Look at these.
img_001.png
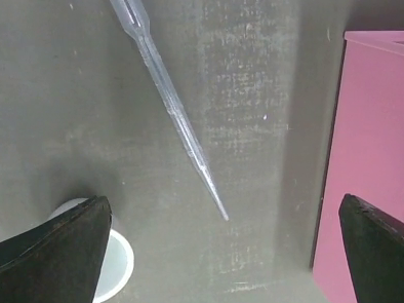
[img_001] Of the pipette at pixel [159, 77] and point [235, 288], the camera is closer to the pipette at pixel [159, 77].
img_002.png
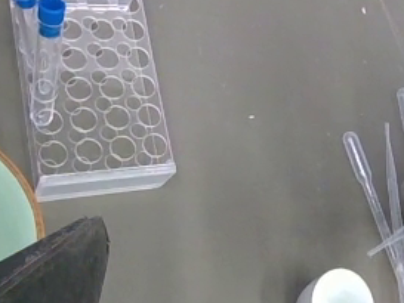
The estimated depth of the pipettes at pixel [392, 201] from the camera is 16.9 inches.
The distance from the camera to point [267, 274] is 14.8 inches.
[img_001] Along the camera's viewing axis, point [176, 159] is 8.4 inches out.
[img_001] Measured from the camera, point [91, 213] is 5.2 inches away.
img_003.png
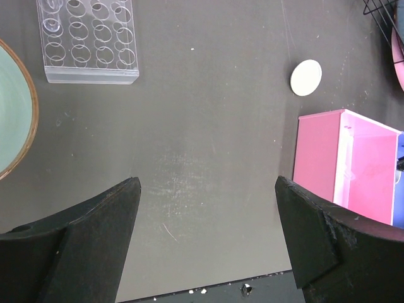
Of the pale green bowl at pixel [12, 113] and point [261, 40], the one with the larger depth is point [261, 40].
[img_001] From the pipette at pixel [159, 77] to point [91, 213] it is 3.3 inches.
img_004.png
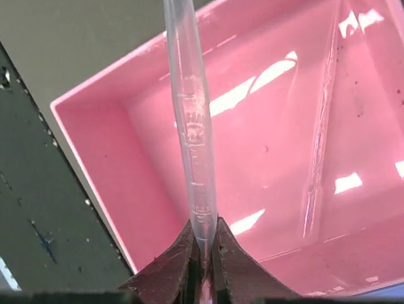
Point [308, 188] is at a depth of 8.8 inches.
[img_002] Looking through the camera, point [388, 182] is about 17.1 inches away.
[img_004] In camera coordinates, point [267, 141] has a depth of 8.9 inches.
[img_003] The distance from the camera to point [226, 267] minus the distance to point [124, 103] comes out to 2.4 inches.
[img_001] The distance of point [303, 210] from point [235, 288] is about 2.7 inches.
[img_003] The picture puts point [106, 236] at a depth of 4.0 inches.
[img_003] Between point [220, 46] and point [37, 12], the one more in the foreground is point [37, 12].
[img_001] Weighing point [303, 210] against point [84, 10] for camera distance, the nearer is point [84, 10].
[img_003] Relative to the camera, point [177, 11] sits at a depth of 11.1 inches.
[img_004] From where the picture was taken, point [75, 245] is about 11.6 inches away.
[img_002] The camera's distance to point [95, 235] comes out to 5.7 inches.
